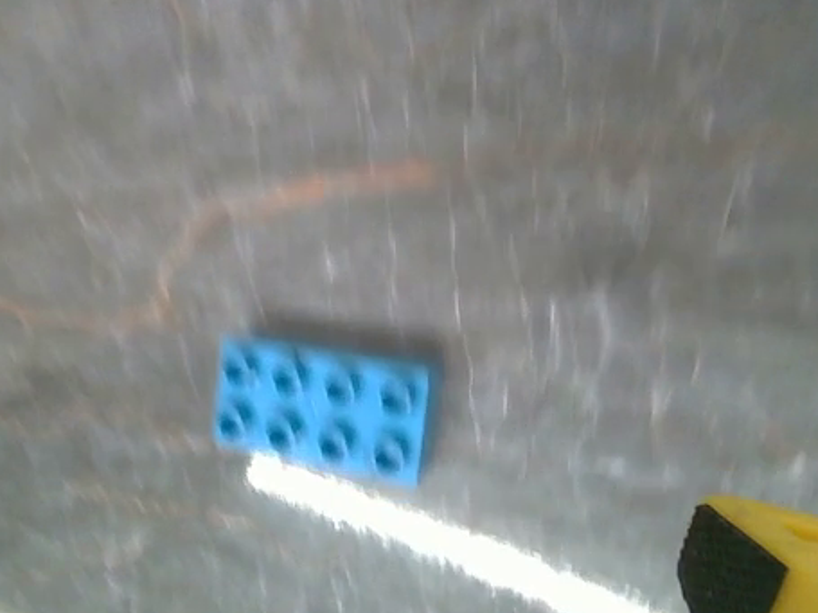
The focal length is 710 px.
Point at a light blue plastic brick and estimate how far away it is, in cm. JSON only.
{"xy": [337, 412], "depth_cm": 19.9}
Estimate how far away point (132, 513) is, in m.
0.245
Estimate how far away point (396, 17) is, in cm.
21.4
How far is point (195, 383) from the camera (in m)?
0.237
